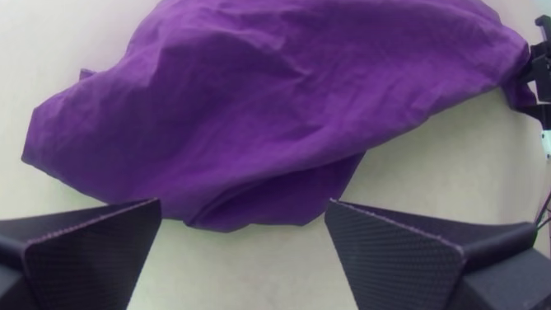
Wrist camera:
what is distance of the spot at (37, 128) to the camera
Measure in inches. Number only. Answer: 5.8
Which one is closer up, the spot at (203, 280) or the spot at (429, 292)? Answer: spot at (429, 292)
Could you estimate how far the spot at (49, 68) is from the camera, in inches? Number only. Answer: 8.1
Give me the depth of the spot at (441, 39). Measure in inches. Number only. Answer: 8.4
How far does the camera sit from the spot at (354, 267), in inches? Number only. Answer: 3.6
